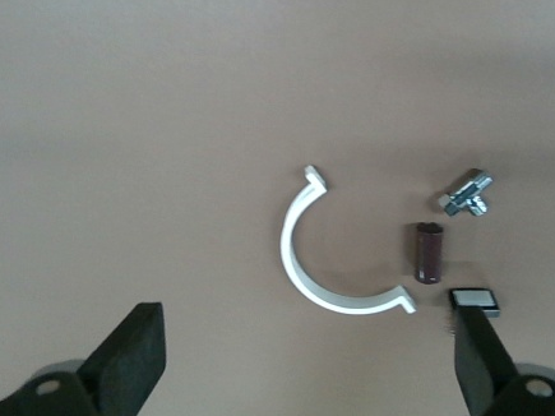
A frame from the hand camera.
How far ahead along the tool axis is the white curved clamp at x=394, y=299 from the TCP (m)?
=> That'd be 0.374 m.
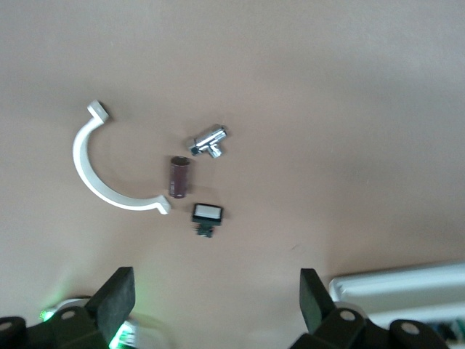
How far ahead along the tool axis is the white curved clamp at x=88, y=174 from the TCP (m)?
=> That'd be 0.283 m.
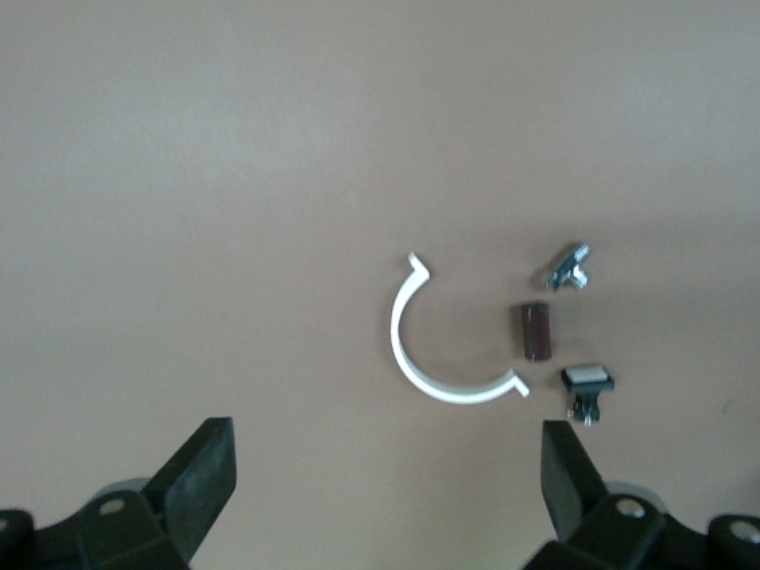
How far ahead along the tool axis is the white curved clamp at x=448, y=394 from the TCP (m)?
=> That'd be 0.401 m.
